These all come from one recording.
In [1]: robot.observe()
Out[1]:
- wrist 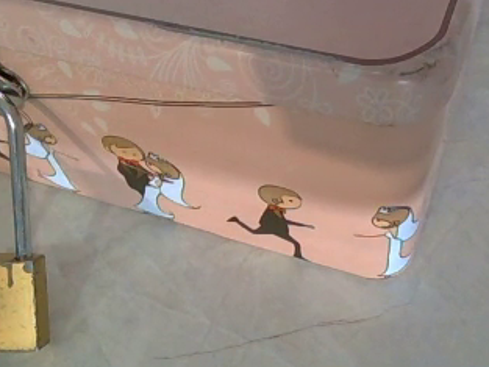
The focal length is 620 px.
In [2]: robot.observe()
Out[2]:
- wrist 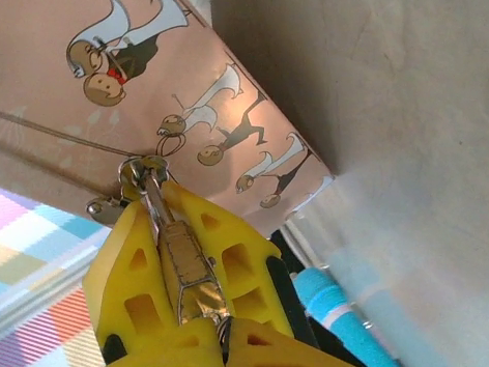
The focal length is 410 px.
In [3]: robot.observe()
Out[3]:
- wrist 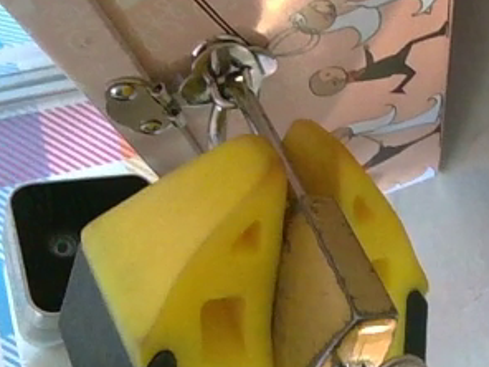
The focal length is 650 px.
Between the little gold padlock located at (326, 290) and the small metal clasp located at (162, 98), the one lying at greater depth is the small metal clasp.
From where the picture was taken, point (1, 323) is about 801mm away.
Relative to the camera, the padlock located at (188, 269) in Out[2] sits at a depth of 109mm.
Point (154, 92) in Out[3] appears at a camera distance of 133mm.
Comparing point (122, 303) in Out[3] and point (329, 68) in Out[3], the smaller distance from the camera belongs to point (122, 303) in Out[3].
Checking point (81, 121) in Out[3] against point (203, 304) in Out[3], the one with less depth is point (203, 304) in Out[3].
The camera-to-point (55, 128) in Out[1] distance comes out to 185mm.
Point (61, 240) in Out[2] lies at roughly 774mm from the camera.
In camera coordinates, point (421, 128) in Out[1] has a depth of 131mm.
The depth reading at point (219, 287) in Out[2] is 108mm.
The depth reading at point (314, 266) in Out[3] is 102mm.
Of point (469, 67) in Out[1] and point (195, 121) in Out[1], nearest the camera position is point (195, 121) in Out[1].
